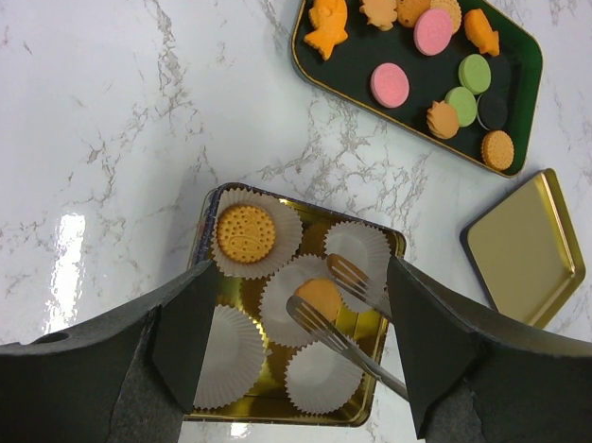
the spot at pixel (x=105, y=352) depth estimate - 6.9 cm
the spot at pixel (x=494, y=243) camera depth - 44.2 cm
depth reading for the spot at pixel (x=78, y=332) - 8.0 cm
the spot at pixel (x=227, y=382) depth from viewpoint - 29.1 cm
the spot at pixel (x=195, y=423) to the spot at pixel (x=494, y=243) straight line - 37.9 cm
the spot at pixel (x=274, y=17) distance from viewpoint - 33.5 cm
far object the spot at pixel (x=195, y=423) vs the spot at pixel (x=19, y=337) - The spot at pixel (x=195, y=423)
